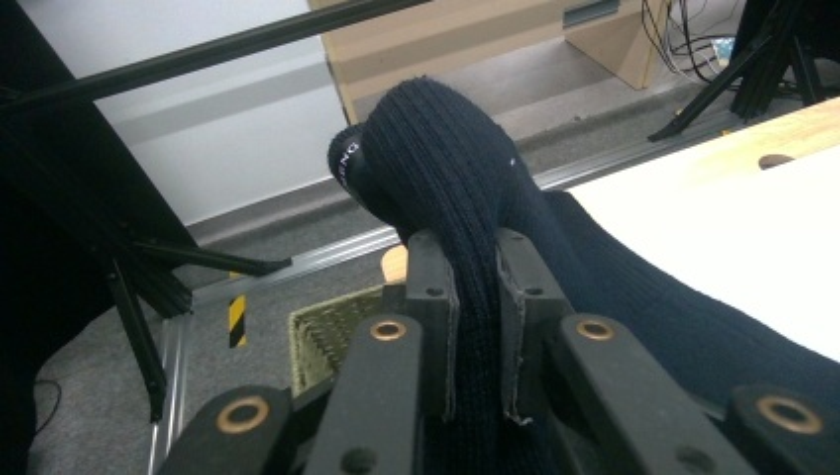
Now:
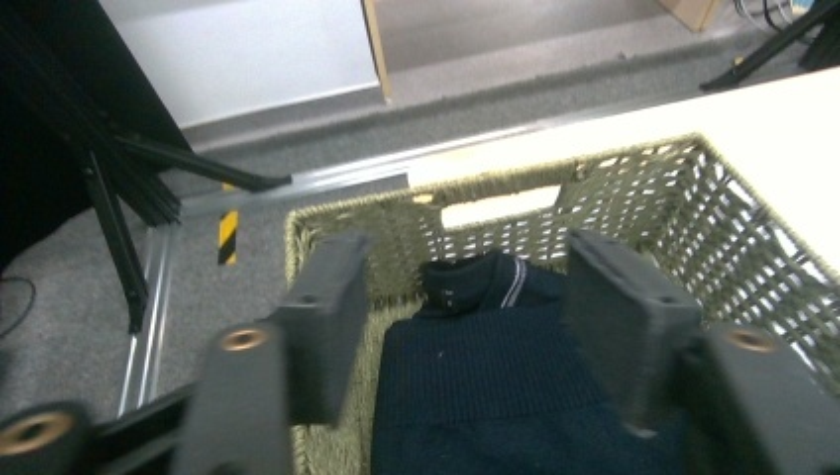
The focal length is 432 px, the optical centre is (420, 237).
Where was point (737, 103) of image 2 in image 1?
[635, 177]
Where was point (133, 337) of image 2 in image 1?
[155, 425]
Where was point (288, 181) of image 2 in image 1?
[288, 263]
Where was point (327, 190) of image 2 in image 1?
[326, 267]
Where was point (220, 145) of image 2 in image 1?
[224, 236]
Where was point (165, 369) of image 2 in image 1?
hidden
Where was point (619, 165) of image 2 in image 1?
hidden
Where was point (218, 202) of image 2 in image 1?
[226, 290]
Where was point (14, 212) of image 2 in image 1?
[45, 320]
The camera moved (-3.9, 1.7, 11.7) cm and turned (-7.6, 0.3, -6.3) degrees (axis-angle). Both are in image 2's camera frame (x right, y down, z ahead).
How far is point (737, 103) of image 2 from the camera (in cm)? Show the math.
In image 1: (635, 177)
Lens distortion: small
Without the rotation = (635, 177) rotated by (7.6, -0.3, 6.3) degrees = (646, 142)
Shift in x = 646 - 737 = -91 px
Pixels from centre = 646 - 420 = 226 px
Depth = (focal length * move right - pixels from centre * move ahead) / shift = (432 * (-3.9) - 226 * 11.7) / (-91) = (-1684.8 - 2644.2) / (-91) = -4329 / (-91) = 47.6 cm
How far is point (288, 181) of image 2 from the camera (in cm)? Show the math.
In image 1: (288, 263)
Lens distortion: small
Without the rotation = (288, 263) rotated by (7.6, -0.3, 6.3) degrees = (286, 191)
Shift in y = 191 - 181 = 10 px
Pixels from centre = 191 - 237 = -46 px
Depth = (focal length * move down - pixels from centre * move ahead) / shift = (432 * 1.7 - (-46) * 11.7) / 10 = (734.4 - (-538.2)) / 10 = 1272.6 / 10 = 127.3 cm
